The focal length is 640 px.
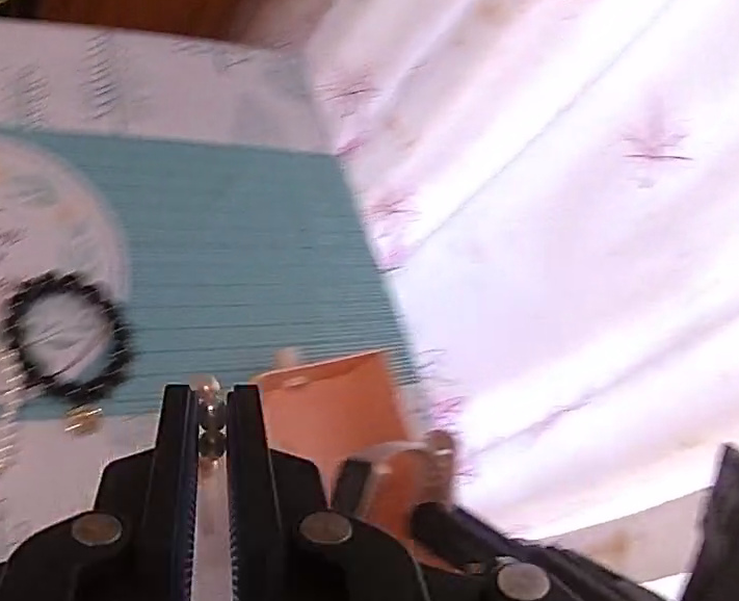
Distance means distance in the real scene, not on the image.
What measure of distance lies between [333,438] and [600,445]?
232 mm

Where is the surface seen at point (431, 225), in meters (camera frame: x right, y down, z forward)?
(0.069, -0.080, 0.690)

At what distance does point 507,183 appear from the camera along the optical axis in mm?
577

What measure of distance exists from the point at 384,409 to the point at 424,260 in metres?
0.235

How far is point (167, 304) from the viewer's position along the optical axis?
43.9 cm

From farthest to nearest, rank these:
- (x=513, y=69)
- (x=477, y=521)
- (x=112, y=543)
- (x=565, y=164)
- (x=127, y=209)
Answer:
(x=513, y=69) > (x=565, y=164) > (x=127, y=209) > (x=477, y=521) > (x=112, y=543)

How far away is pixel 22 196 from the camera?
1.331ft

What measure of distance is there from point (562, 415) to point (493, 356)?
0.419 ft

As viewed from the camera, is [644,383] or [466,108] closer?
[644,383]

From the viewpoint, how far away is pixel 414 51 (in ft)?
2.393

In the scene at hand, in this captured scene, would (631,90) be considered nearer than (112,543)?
No

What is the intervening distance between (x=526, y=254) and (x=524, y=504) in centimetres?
23.3

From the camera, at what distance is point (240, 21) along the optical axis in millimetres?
1045

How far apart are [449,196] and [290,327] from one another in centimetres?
29.0

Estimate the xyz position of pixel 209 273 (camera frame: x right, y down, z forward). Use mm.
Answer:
(-121, -20, 471)

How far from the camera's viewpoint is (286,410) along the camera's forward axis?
0.454 metres

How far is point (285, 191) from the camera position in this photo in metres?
0.553

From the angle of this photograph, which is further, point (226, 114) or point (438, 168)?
point (438, 168)

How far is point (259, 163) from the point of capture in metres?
0.550

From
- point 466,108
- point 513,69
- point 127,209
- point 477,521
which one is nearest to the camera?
point 477,521

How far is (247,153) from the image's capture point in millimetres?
548

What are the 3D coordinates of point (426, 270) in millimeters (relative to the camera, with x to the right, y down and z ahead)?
(61, -30, 676)

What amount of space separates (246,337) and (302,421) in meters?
0.075
